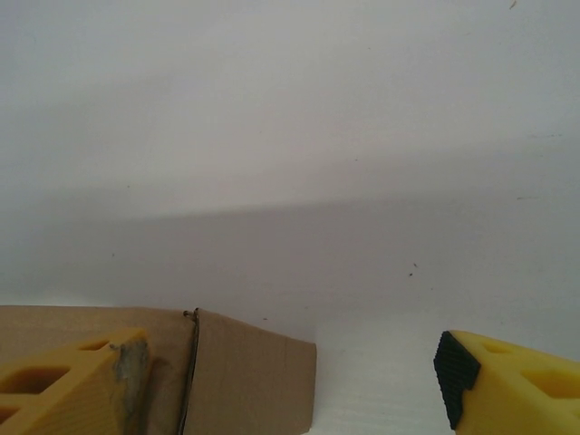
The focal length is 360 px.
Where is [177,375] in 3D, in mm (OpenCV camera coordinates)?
(-33, 45, 100)

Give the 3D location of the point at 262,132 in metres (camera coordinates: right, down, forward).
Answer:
(-0.021, -0.059, 0.246)

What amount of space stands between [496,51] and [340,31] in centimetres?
10.3

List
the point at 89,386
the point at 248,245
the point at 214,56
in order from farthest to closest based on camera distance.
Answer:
the point at 214,56, the point at 248,245, the point at 89,386

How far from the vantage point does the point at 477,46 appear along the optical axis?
0.204m

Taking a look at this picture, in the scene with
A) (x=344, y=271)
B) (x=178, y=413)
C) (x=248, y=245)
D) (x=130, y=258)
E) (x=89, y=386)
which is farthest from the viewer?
(x=130, y=258)

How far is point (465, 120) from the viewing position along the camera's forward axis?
0.632ft

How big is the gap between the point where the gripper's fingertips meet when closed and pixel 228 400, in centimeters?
4.2

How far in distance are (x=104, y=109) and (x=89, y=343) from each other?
12.25 inches

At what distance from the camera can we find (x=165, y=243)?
9.77 inches

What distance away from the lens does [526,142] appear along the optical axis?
17.7cm

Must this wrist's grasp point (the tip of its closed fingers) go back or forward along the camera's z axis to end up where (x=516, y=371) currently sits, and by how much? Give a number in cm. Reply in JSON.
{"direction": "back", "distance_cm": 2.4}

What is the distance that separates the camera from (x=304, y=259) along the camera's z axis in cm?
20.3

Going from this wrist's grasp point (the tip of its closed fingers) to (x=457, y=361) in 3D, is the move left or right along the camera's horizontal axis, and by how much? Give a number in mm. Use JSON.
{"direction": "right", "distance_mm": 39}

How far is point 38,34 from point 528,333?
58.8 cm

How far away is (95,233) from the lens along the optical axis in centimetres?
28.1

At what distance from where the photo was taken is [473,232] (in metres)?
0.173

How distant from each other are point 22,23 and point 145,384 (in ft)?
1.929

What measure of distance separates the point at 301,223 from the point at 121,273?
141mm

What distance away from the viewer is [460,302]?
0.165 m

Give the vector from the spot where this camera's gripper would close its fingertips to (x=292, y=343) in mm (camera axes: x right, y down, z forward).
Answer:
(-1, 26, 80)

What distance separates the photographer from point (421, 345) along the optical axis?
0.166 metres

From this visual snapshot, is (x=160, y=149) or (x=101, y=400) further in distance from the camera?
(x=160, y=149)

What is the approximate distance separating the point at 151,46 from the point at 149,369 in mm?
326

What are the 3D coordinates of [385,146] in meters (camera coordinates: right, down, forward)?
(0.055, -0.041, 0.206)

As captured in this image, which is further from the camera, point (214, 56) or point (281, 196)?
point (214, 56)

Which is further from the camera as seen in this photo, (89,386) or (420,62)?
(420,62)
